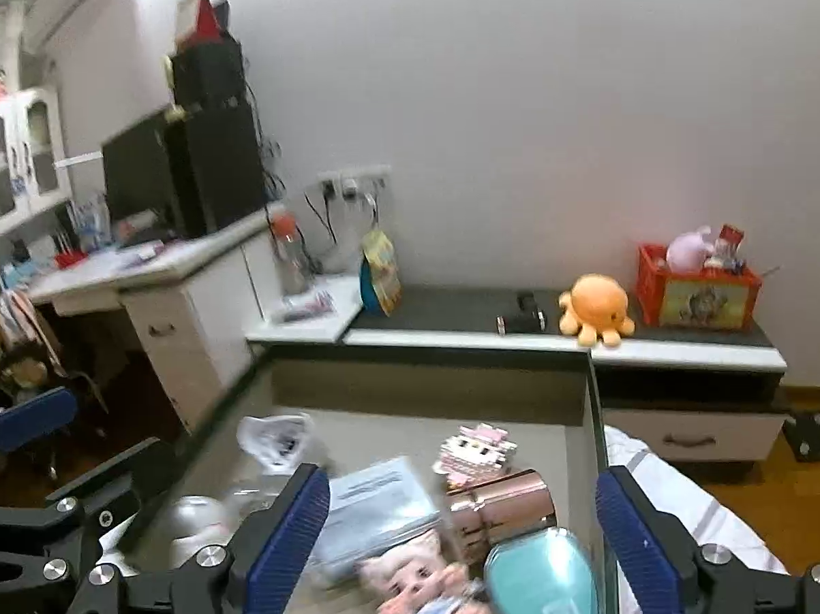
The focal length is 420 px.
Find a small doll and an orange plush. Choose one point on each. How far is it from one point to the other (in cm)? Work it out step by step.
Small doll: at (428, 604), depth ~ 17.2 cm
Orange plush: at (595, 309), depth ~ 94.3 cm
Difference in the image plane ~ 40.7 cm
Depth difference = 94.3 - 17.2 = 77.1 cm
Straight-line distance = sqrt(difference in the image plane**2 + depth difference**2) = sqrt(40.7**2 + 77.1**2) = 87.2 cm
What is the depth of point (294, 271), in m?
1.218
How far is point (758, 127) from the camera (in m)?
0.828
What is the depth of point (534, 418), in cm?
32.4
